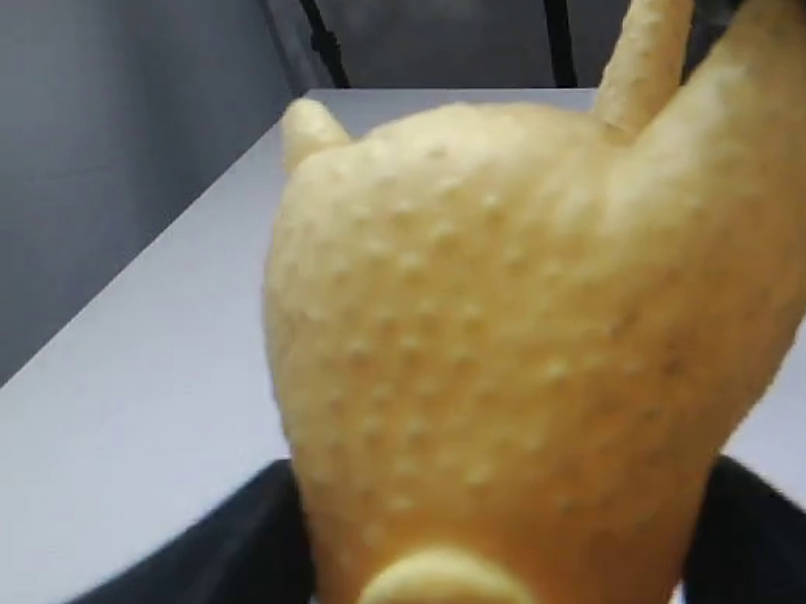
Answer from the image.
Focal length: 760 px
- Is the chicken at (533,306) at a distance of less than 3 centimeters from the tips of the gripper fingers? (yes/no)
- no
